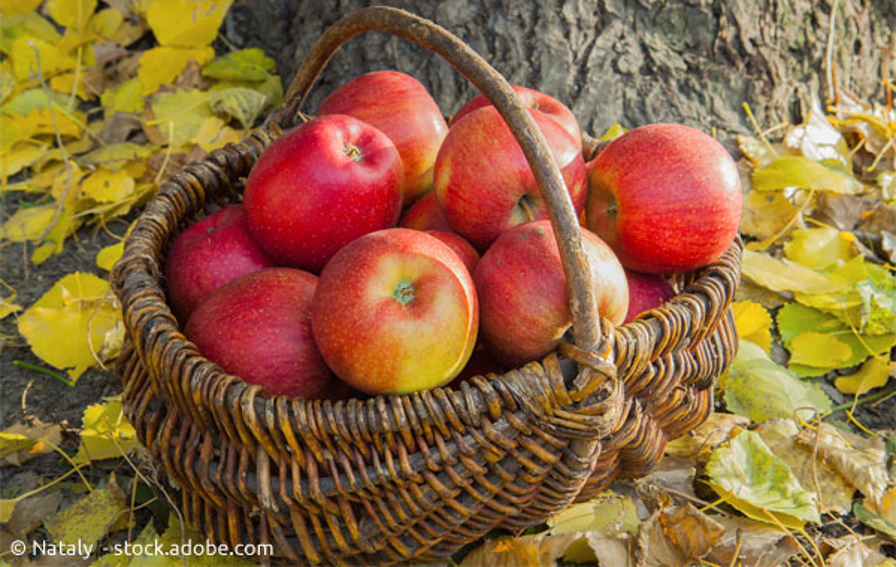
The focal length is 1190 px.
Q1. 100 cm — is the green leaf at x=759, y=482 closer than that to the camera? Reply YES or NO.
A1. YES.

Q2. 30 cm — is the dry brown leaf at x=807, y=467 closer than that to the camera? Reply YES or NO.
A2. NO.

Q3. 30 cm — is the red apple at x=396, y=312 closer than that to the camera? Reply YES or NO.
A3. NO.

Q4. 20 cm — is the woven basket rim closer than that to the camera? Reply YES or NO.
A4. NO.

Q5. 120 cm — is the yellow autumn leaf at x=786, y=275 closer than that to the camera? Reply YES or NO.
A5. YES.

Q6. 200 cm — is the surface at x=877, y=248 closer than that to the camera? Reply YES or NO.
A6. YES.

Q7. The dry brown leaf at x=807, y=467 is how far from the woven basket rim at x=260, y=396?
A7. 30 cm.

